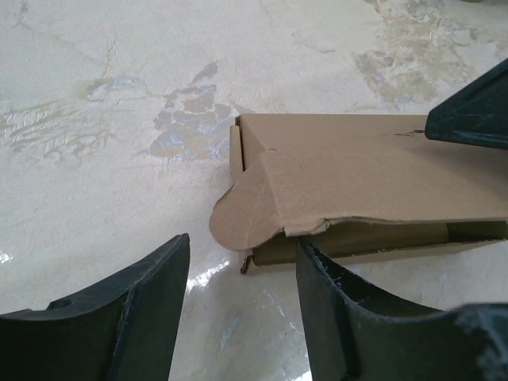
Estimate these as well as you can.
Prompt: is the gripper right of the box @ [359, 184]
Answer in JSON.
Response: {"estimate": false}

